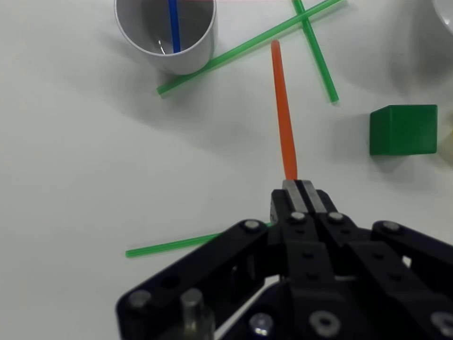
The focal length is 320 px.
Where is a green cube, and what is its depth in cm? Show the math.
Location: (408, 130)
Edge pixels: (403, 104), (403, 155)
Span in the image = 155 − 104 = 51 px
Physical span ≈ 5.1 cm
Depth = focal length × physical span ÷ span in the image = 320 × 5.1 ÷ 51 = 32.0 cm
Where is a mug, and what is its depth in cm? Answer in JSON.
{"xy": [193, 62], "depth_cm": 32.3}
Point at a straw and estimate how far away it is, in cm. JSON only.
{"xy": [283, 108], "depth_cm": 37.8}
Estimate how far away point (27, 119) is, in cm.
39.3
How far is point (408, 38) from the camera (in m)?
0.375
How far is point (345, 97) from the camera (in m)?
0.378
